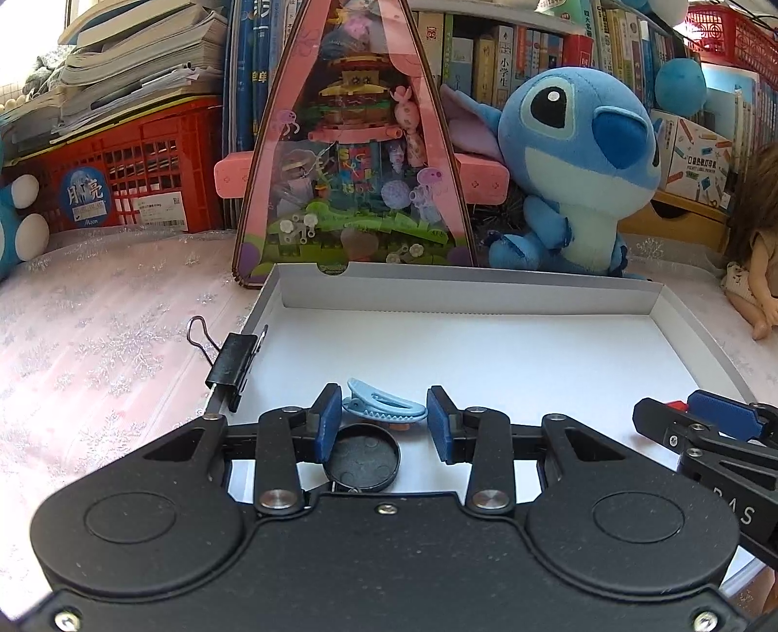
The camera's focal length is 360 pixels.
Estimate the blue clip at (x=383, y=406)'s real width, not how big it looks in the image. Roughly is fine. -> 14 millimetres
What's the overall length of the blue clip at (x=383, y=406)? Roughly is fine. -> 33 millimetres
